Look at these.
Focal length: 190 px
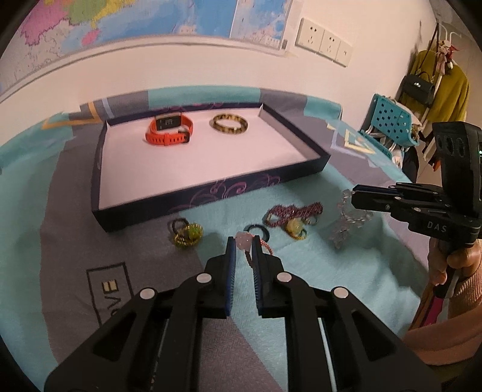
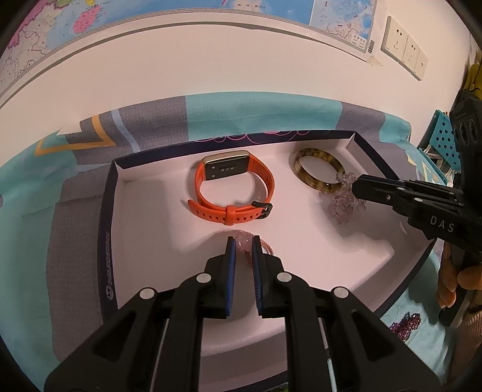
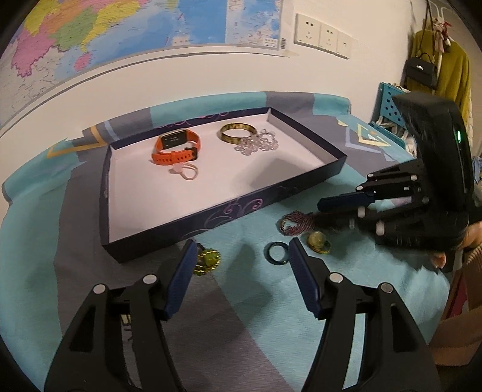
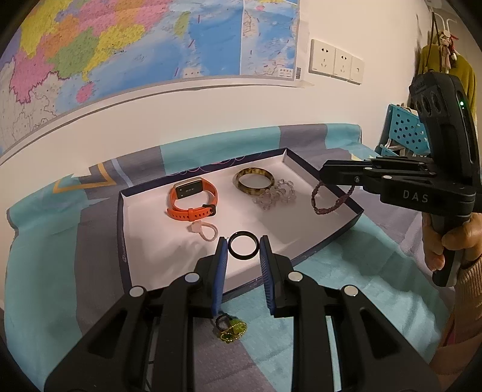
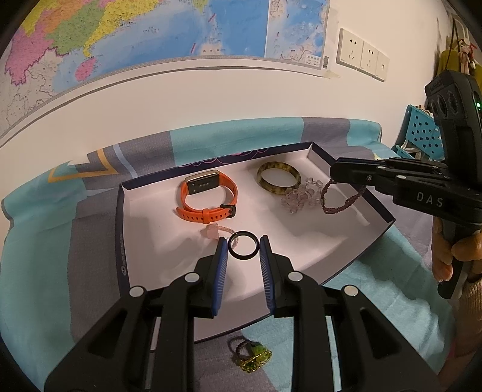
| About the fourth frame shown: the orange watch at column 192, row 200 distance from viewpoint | 26 cm |
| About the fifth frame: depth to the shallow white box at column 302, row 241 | 19 cm |
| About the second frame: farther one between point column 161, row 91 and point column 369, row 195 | Point column 161, row 91 |
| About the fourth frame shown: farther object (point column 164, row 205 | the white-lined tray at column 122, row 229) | Point column 164, row 205 |
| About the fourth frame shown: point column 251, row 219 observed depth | 24 cm |
